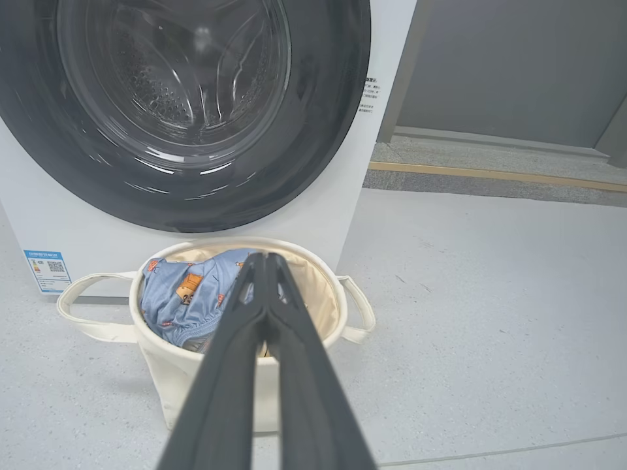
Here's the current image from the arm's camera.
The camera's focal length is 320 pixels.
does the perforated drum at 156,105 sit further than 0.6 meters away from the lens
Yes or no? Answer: No.
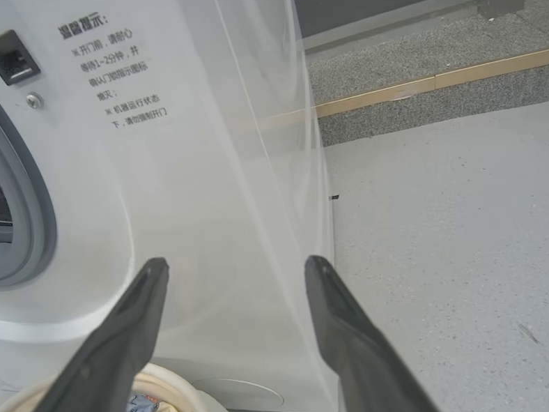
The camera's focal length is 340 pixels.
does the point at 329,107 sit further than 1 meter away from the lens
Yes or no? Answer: No.
